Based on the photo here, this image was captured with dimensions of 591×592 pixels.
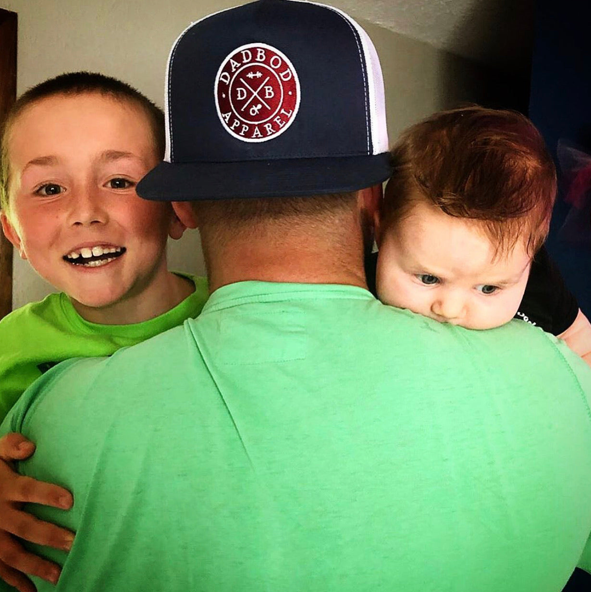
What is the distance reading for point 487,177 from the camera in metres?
0.59

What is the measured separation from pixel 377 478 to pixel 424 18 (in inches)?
34.1

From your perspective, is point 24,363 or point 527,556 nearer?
point 527,556

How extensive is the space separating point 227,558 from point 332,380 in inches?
6.0

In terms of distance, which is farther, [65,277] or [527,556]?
[65,277]

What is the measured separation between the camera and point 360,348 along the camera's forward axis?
1.50ft

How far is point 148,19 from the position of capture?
0.82 meters

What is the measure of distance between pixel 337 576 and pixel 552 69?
3.39 ft

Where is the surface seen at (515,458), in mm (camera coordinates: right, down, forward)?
(178, 131, 460)

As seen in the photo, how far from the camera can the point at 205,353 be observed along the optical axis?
1.49 ft

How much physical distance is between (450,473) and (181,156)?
0.39m

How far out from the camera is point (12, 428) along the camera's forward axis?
0.52 m

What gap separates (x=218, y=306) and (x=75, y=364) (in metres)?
0.14

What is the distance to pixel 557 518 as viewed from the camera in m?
0.49

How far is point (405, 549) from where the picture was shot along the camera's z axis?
43cm

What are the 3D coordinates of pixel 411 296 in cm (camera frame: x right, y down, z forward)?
(13, 0, 66)

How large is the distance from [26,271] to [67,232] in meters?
0.15

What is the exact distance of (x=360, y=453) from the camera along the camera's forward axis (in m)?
0.44

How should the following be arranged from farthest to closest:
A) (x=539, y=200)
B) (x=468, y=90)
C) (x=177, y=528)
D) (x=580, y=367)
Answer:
(x=468, y=90)
(x=539, y=200)
(x=580, y=367)
(x=177, y=528)

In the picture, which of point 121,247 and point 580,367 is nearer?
point 580,367

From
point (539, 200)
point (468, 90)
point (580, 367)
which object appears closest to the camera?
point (580, 367)

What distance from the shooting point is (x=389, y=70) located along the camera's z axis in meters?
0.97

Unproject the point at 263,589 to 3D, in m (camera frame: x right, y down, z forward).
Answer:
(-0.02, 0.22, 0.42)
